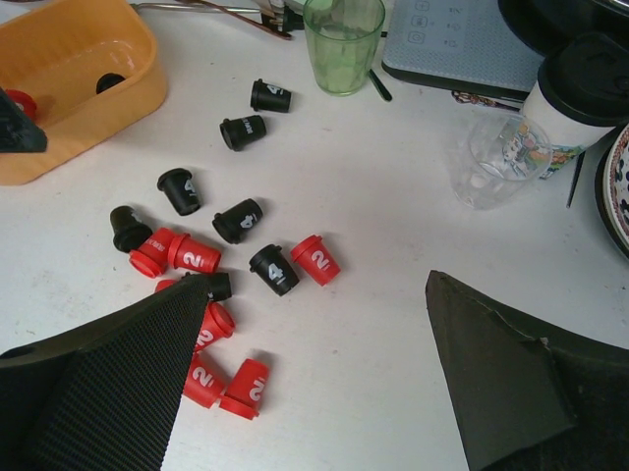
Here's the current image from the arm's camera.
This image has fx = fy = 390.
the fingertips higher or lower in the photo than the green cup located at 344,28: Lower.
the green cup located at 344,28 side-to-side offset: Right 3.6 centimeters.
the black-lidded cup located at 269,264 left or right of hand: Left.
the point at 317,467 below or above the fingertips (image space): Below.
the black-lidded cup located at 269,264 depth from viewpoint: 34.7 centimeters.
